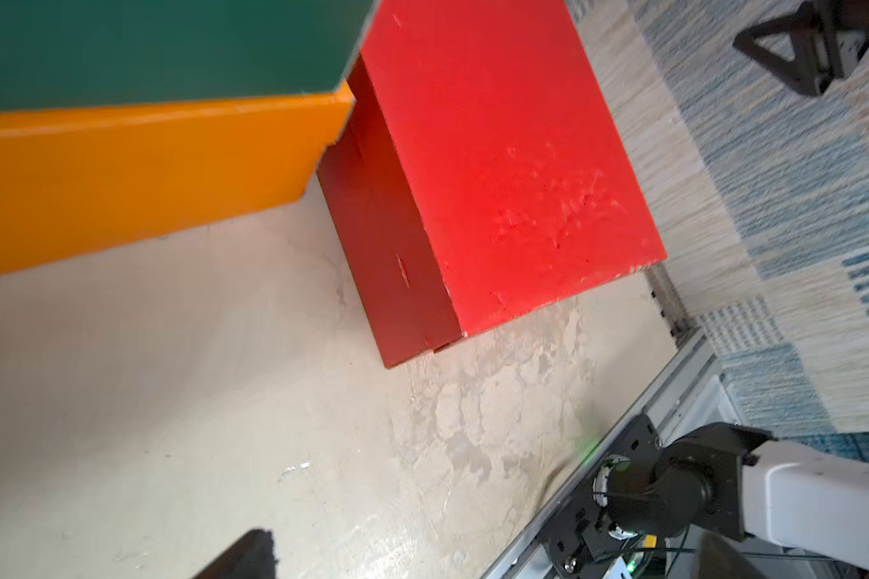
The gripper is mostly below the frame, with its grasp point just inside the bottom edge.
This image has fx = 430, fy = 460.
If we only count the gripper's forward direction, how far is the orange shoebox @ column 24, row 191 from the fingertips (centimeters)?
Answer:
12.3 centimeters
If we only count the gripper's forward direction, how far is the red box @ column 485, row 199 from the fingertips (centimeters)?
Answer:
22.1 centimeters
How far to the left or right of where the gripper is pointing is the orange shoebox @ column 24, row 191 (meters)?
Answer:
0.199 meters left
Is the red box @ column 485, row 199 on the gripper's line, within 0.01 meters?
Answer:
no
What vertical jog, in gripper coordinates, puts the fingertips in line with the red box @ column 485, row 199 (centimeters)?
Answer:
2.4 centimeters up
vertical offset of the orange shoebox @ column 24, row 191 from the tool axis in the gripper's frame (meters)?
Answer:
0.049 meters up
